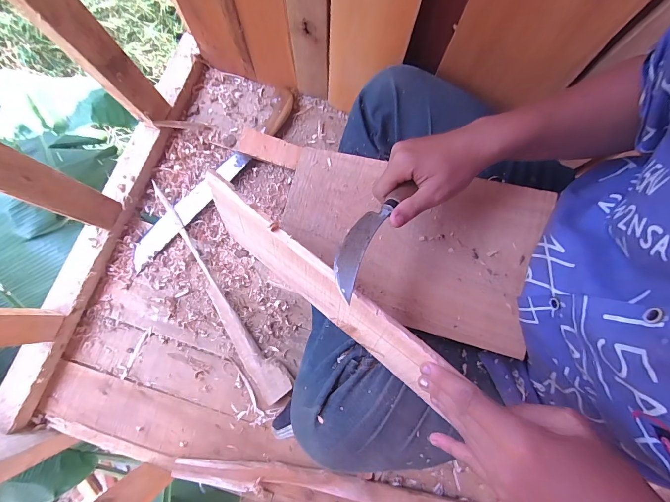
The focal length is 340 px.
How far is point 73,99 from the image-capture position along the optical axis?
1297 mm

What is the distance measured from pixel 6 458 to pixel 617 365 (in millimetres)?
733

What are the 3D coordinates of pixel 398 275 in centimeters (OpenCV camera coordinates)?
(8.0, 3.1, 42.0)

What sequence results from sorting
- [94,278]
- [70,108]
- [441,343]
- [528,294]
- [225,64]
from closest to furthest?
[528,294] < [441,343] < [94,278] < [225,64] < [70,108]

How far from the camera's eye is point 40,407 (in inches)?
21.91

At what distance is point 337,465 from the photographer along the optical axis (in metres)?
0.37

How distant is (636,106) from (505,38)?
0.568 feet

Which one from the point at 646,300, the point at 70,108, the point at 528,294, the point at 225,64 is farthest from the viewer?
the point at 70,108

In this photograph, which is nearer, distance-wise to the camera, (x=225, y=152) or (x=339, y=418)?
(x=339, y=418)

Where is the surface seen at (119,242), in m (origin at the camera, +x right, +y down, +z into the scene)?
(-0.389, -0.015, 0.604)

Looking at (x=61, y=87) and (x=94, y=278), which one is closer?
(x=94, y=278)

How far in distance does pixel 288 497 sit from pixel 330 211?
18.50 inches

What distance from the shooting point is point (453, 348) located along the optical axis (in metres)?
0.41

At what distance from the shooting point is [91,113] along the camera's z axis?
1.30m

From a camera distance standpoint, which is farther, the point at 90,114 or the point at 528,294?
the point at 90,114

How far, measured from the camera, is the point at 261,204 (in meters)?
0.63

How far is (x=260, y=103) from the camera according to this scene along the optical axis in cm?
66.3

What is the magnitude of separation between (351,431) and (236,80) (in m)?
0.66

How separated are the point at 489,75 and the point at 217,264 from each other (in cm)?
52.3

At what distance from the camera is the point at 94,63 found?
0.46 m

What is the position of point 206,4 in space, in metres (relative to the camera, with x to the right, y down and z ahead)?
(-0.195, -0.376, 0.511)

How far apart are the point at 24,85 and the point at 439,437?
1.70 metres

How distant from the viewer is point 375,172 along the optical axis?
449mm
